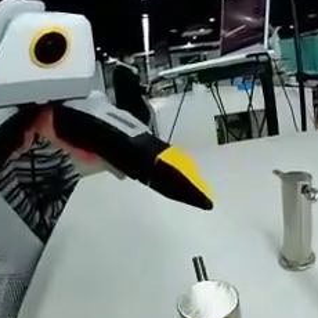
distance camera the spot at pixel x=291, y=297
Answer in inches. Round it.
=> 6 inches.
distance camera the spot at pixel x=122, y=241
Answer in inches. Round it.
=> 11 inches.
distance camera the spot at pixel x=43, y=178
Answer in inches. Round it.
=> 31 inches.
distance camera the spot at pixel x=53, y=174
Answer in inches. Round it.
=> 33 inches.
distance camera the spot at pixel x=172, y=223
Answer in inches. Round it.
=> 11 inches.
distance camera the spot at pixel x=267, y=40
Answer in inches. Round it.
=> 23 inches.
